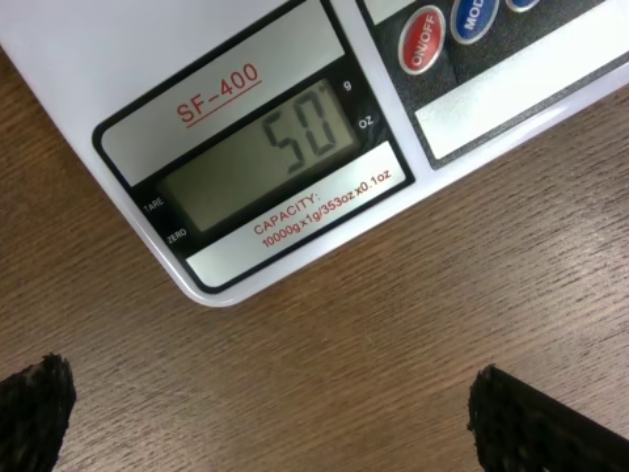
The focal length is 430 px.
| depth margin point [438, 275] over the scale seen at [123, 66] | 0.044 m. |
| d(point [237, 219], the scale seen at [123, 66]) | 0.048 m. |
| spatial distance point [602, 104] to point [438, 275] | 0.071 m. |
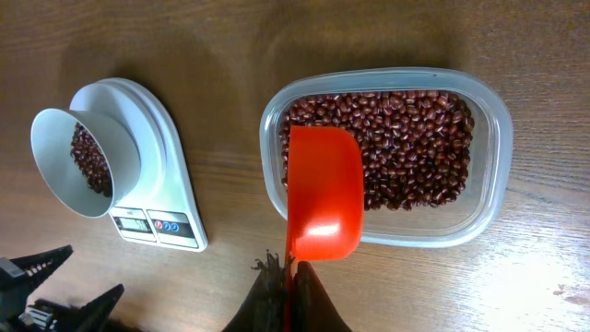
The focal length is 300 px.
| depth margin point [374, 260] over point [276, 104] | 0.098 m. |
| d(point [238, 25], point [276, 104]) | 0.119 m. |
| spatial distance point [374, 260] to point [270, 16] | 0.257 m. |
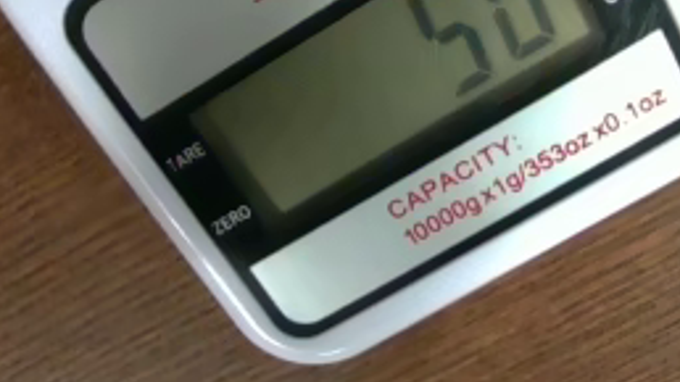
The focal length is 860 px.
| depth margin point [641, 243] over point [583, 14] | 0.023 m. |
| d(point [154, 325], point [602, 77]) | 0.082 m. |
| spatial distance point [444, 204] to point [583, 14] | 0.031 m. |
